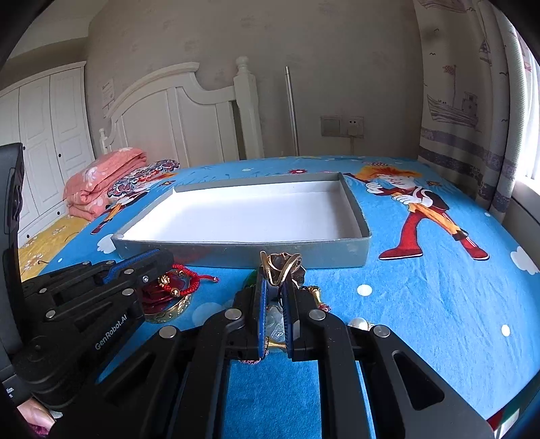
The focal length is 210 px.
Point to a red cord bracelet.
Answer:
[189,275]

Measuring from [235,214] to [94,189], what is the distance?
41.24 inches

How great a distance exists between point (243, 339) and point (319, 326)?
1.13 inches

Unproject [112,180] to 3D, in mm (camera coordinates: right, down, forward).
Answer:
(-905, -243, 918)

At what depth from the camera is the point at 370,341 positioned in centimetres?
6.1

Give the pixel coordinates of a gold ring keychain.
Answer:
(282, 265)

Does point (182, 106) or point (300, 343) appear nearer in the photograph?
point (300, 343)

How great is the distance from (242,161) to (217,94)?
506mm

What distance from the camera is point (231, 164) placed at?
1.761 feet

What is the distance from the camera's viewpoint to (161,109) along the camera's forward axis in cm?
93.1

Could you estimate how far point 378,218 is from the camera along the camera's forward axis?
235 millimetres

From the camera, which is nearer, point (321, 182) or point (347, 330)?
point (347, 330)

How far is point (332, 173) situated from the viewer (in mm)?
296

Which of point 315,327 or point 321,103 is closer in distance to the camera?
point 315,327

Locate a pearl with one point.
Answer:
(358,323)

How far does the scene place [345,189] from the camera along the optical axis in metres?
0.26

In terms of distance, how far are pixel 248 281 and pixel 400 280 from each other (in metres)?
0.13

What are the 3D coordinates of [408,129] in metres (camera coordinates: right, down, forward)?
(0.540, -0.370, 0.629)

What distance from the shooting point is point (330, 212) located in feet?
0.83

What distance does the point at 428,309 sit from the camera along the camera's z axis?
11.6 cm
